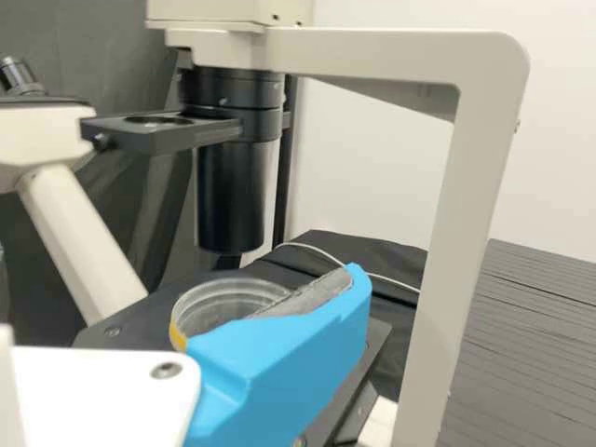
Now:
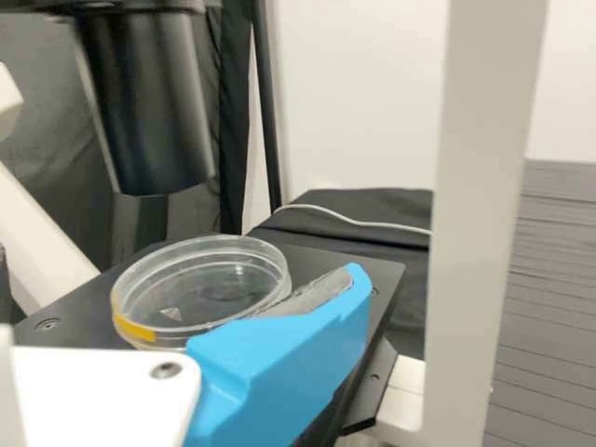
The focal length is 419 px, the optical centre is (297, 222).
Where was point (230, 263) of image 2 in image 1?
[256, 303]
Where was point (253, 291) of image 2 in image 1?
hidden
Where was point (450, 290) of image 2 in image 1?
[421, 356]
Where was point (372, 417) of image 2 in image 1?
[355, 439]
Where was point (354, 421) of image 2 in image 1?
[342, 440]
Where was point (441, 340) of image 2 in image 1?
[411, 389]
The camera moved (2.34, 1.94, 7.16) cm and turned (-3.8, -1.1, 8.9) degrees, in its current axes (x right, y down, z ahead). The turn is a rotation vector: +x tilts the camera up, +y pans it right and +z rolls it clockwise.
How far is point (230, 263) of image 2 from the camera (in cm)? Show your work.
Match in image 1: (256, 303)
Lens distortion: small
Without the rotation = (256, 303) rotated by (3.8, 1.1, -8.9) degrees = (275, 279)
Shift in x = 275 − 230 = 45 px
Pixels from centre = 275 − 297 = -22 px
Depth = (focal length × move right − pixels from centre × move ahead) / shift = (419 × 2.34 − (-22) × 7.16) / 45 = (980.46 − (-157.52)) / 45 = 1137.98 / 45 = 25.3 cm
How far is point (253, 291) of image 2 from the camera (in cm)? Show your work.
Match in image 1: hidden, so can't triangulate
Depth by eye ≈ 23.0 cm
